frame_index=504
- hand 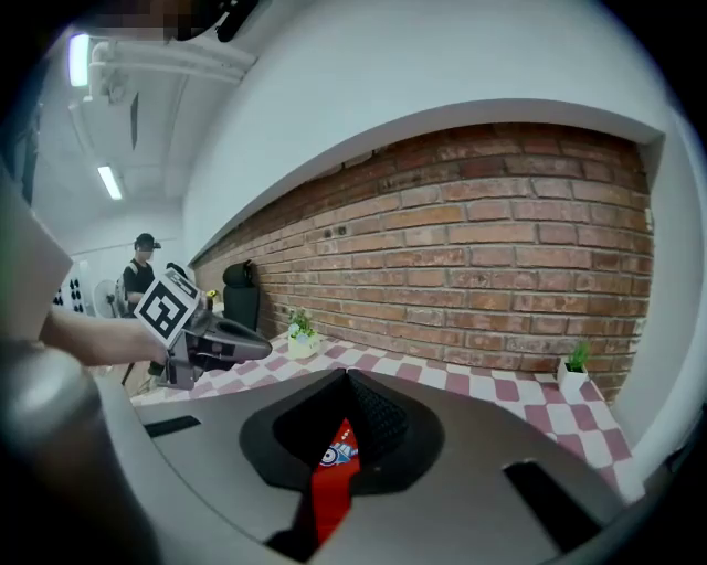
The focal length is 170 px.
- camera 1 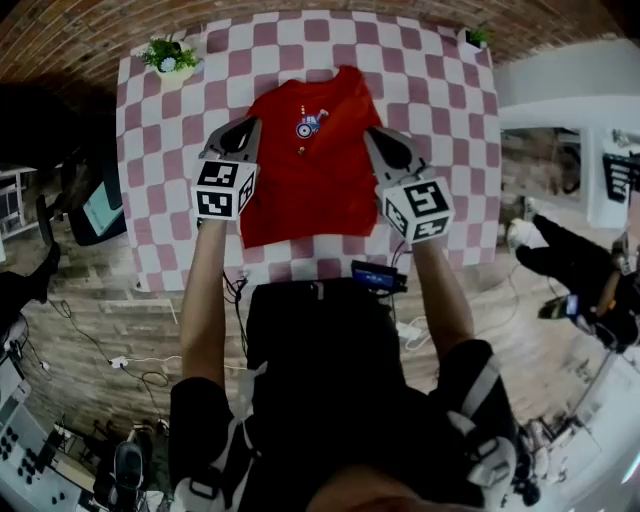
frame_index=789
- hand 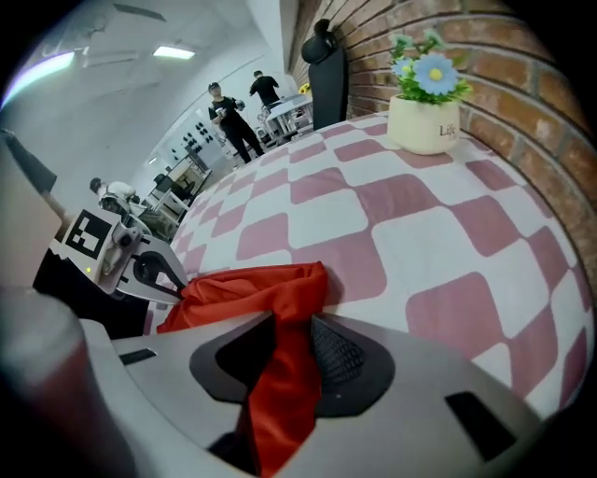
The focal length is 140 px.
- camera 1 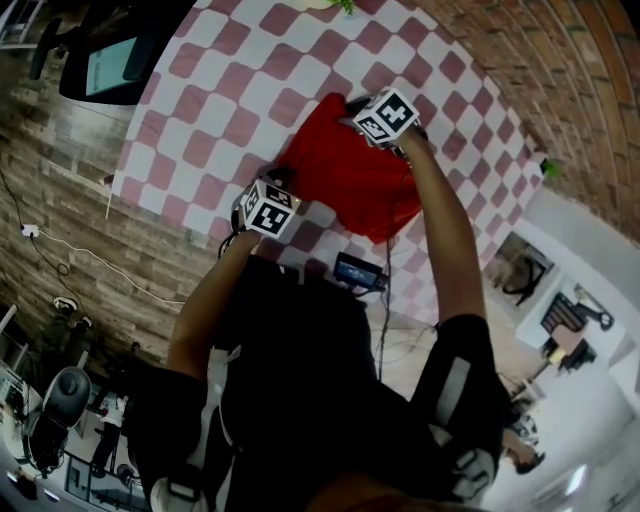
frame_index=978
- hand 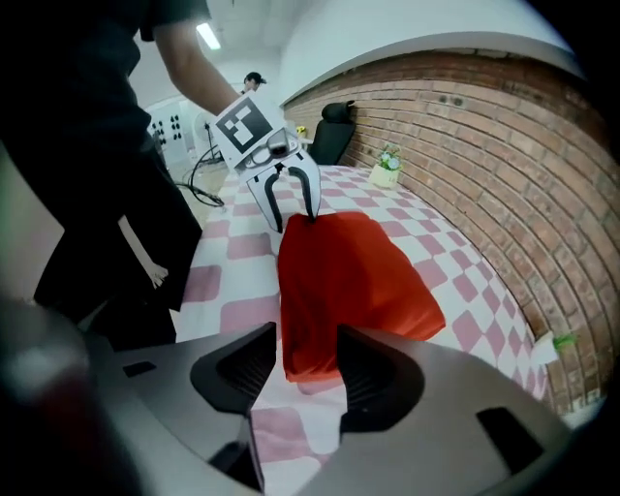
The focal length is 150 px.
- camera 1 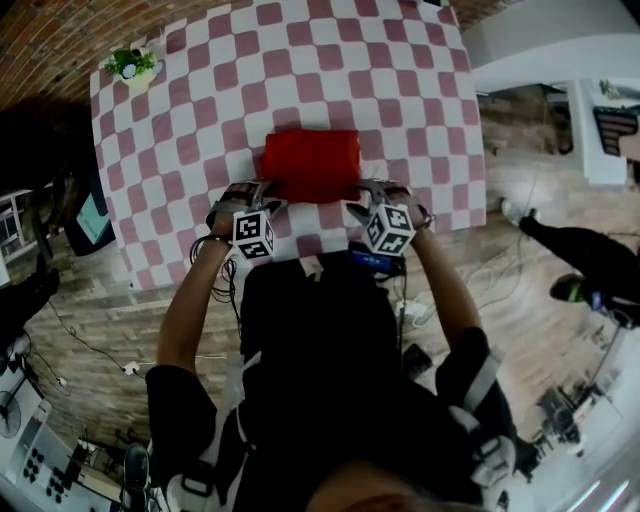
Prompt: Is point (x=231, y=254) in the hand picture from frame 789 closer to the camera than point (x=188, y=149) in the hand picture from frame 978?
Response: Yes.

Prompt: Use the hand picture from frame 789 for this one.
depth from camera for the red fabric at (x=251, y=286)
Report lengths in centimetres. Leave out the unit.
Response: 13.8

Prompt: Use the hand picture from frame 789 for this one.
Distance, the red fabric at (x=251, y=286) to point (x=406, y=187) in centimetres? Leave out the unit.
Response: 20.4

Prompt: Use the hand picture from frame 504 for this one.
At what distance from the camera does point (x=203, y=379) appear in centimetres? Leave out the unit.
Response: 42.4

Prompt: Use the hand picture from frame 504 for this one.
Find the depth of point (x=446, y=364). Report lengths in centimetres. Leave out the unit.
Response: 44.7

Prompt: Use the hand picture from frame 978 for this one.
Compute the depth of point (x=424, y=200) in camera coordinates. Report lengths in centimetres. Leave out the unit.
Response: 52.0

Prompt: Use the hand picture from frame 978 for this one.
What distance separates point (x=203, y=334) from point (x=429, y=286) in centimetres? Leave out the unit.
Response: 38.3

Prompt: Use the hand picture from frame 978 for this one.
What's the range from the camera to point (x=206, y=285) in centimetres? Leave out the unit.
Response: 20.4

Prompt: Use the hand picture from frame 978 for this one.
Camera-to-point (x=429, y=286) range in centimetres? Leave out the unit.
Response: 23.0

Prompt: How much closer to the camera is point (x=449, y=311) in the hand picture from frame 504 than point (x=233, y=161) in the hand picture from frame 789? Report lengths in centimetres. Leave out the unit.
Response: 296.3

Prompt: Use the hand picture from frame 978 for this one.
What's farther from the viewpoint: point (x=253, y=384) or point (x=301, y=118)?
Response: point (x=301, y=118)

